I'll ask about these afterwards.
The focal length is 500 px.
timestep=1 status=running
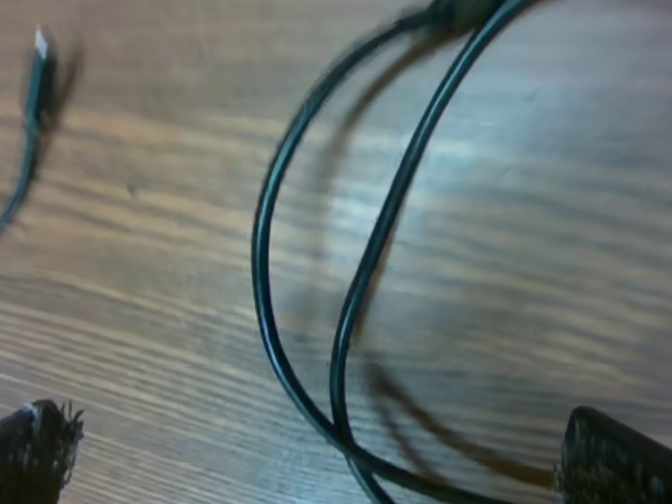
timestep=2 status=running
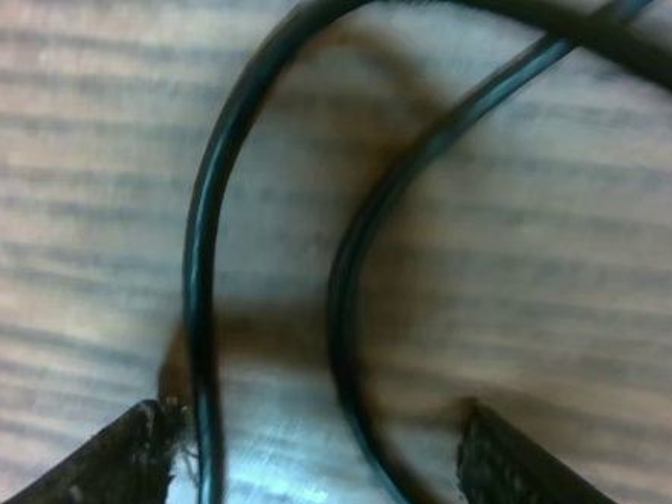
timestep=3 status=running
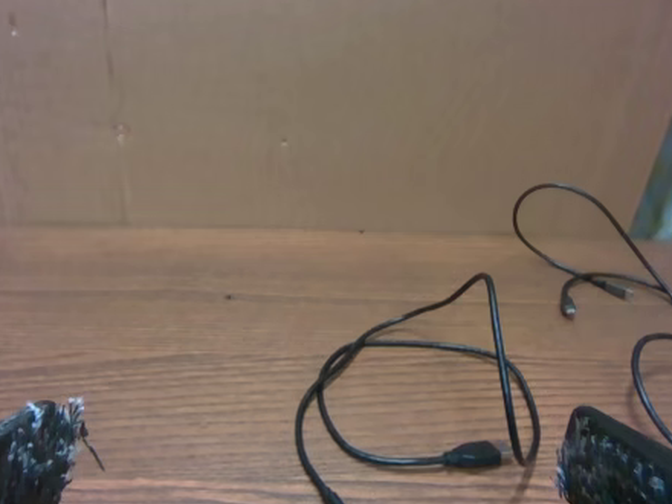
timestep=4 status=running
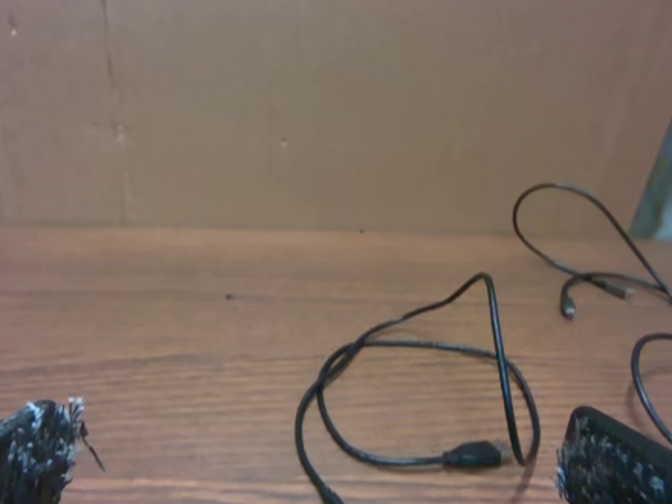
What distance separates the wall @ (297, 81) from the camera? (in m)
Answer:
0.560 metres
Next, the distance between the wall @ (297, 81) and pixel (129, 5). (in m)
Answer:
0.194 metres
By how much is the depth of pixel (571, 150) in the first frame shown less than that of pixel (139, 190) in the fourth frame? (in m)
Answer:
0.447 metres
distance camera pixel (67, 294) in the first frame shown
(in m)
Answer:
0.196 metres
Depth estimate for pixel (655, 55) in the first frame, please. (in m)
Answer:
0.144 metres
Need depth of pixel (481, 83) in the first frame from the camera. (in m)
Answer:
0.156 metres
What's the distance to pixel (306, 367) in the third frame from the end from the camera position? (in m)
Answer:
0.096 metres
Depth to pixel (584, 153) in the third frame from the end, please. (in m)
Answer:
0.086 metres
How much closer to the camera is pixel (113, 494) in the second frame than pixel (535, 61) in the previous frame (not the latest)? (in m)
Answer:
0.501 metres
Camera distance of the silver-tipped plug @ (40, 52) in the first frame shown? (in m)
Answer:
0.190 metres
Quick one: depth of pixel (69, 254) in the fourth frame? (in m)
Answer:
0.535 metres
